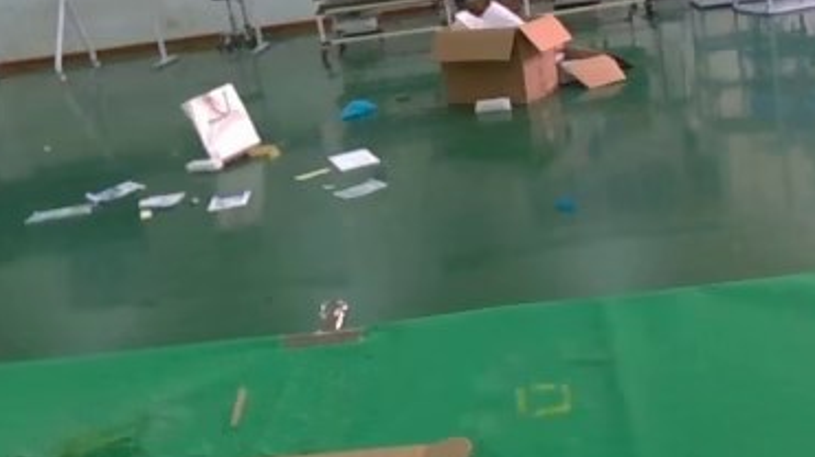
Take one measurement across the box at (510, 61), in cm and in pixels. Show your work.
True size ≈ 58.7 cm
Endpoints: (441, 68), (555, 57)
Size in the image = √((555 − 441)² + (68 − 57)²) = 115 px
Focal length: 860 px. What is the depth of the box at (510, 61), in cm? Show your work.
Distance from the camera = focal length × true size / size in the image = 860 × 58.7 / 115 = 439.0 cm
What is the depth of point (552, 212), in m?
3.278
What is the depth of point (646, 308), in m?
0.738
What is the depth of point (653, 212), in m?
3.175
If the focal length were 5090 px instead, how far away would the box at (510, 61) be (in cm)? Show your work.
Distance from the camera = focal length × true size / size in the image = 5090 × 58.7 / 115 = 2598.1 cm
